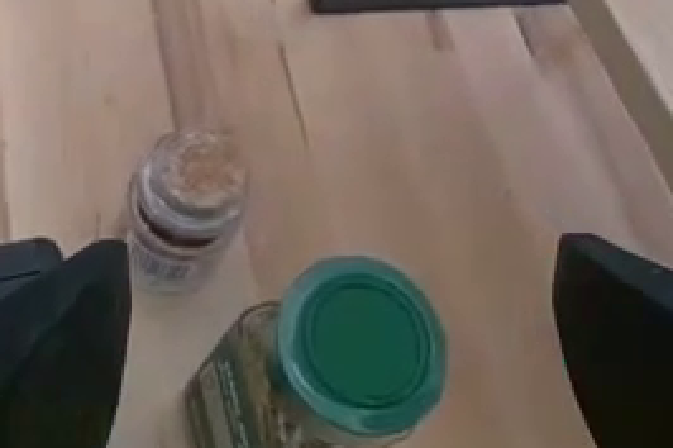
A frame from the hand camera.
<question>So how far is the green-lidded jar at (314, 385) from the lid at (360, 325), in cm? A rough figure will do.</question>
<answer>Just about 2 cm.</answer>
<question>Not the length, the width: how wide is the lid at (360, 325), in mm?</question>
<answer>I'd say 41 mm.</answer>
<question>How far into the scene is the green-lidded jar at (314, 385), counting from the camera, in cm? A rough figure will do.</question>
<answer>The green-lidded jar at (314, 385) sits about 19 cm away.</answer>
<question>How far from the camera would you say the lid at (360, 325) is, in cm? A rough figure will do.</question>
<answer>The depth is 20 cm.</answer>
